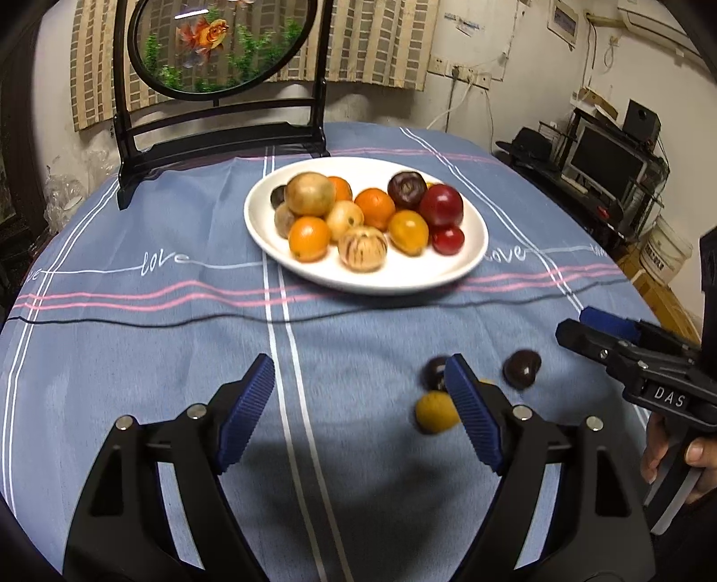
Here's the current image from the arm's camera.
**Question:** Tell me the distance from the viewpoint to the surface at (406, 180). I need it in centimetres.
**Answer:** 26.3 cm

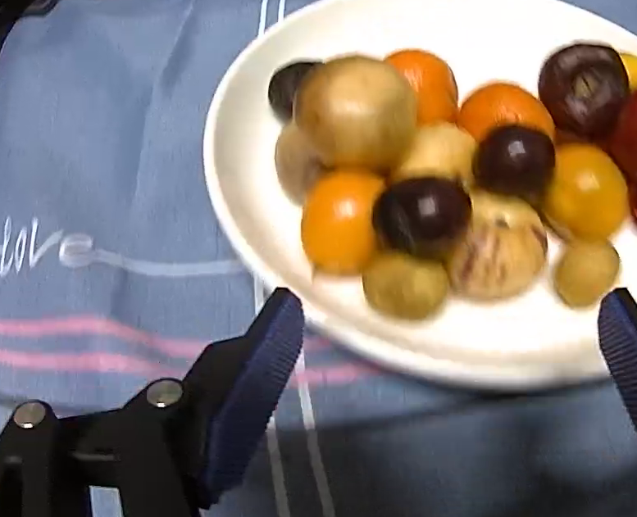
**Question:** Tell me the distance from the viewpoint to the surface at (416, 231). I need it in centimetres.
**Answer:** 14.8 cm

